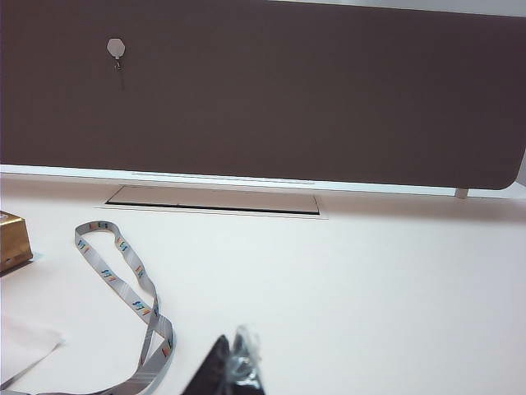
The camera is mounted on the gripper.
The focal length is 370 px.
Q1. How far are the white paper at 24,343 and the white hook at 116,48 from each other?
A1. 508 millimeters

